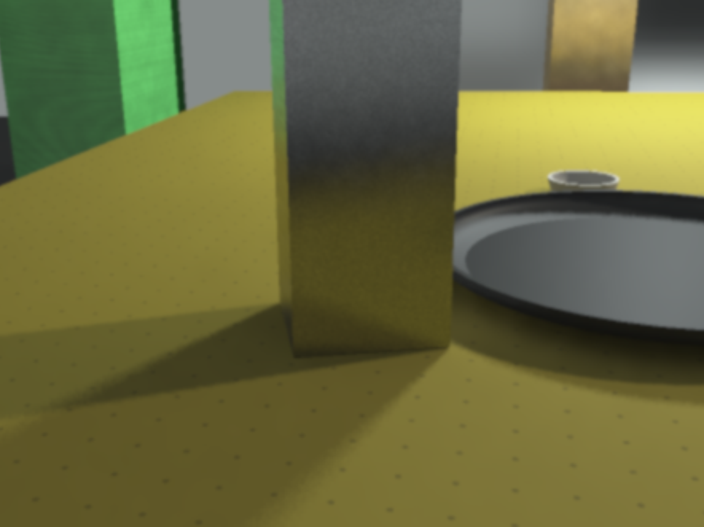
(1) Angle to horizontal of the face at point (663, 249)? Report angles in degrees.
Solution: 0
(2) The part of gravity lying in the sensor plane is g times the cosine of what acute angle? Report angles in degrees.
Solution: 19
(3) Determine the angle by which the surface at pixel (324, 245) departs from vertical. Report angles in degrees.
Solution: 0
